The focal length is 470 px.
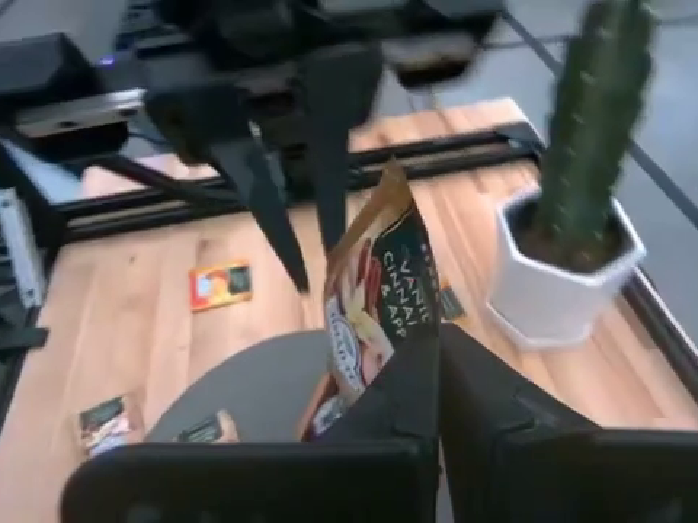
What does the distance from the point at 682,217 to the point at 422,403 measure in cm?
211.2

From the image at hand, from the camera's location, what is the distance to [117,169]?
0.648 metres

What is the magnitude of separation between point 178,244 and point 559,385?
0.534m

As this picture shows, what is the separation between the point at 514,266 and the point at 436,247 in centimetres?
19.8

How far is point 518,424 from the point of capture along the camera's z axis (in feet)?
0.197

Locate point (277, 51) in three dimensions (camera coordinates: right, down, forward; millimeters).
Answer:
(-25, -75, 171)

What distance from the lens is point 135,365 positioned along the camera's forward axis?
1.861 feet

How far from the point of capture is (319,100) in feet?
0.543

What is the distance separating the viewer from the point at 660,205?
1.778 metres

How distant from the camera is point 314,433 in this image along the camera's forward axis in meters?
0.433

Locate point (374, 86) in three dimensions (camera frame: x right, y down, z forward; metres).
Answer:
(0.010, -0.066, 0.177)

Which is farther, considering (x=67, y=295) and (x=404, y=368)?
(x=67, y=295)

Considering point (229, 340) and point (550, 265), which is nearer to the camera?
point (550, 265)

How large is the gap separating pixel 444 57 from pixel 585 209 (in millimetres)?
271

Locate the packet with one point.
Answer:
[371,291]

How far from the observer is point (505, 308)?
0.506 metres

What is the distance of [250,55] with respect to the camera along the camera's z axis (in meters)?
0.170

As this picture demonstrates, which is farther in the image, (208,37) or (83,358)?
(83,358)
